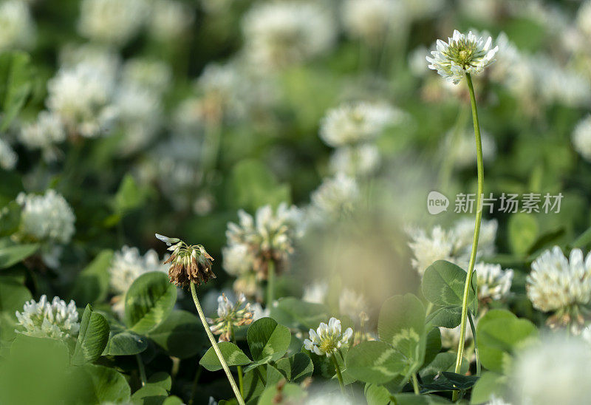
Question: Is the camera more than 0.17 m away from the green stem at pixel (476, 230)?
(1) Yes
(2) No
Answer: (1) Yes

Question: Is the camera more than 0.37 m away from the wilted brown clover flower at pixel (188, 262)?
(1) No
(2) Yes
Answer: (1) No

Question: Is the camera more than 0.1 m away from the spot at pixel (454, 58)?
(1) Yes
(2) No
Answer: (1) Yes

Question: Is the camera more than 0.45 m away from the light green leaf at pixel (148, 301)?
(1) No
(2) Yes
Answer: (1) No

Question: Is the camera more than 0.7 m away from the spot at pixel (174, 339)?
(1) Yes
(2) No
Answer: (2) No

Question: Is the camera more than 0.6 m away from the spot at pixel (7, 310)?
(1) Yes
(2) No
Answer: (2) No

